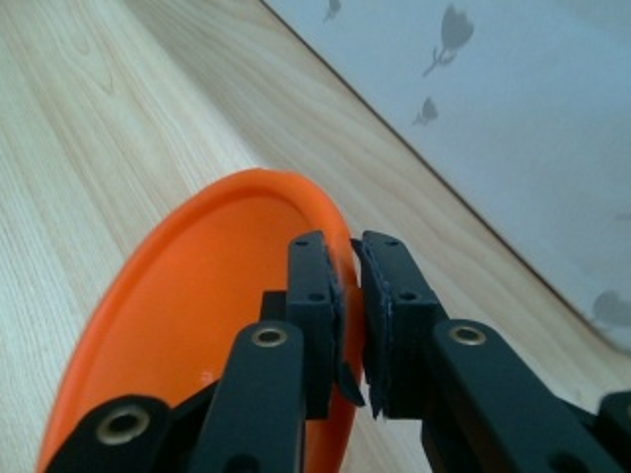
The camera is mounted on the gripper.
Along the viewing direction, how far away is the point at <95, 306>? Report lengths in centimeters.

20.1 centimeters.

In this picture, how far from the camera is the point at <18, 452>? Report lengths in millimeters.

Depth: 169 millimeters.

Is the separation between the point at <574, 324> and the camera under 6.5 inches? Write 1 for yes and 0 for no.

0

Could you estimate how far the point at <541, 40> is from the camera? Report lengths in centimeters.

Depth: 16.1 centimeters.

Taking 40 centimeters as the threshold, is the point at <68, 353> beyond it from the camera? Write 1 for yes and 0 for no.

0

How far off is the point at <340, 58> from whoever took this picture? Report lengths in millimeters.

Depth: 278 millimeters.

